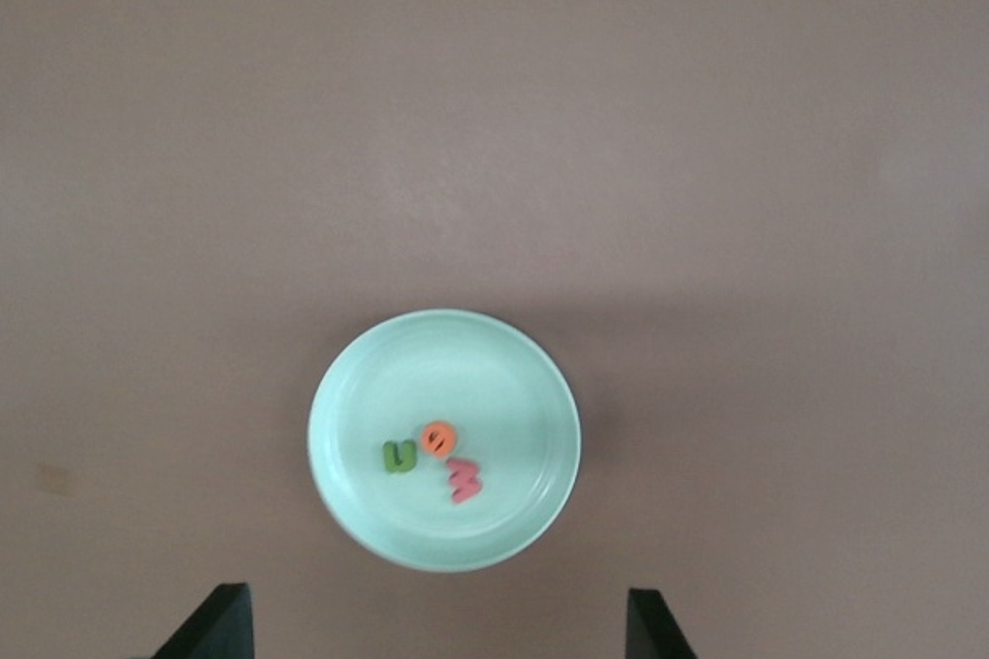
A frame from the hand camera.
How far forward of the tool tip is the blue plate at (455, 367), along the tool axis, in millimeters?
315
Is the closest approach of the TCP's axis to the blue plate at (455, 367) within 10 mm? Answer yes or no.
no
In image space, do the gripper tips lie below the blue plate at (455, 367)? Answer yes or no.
yes
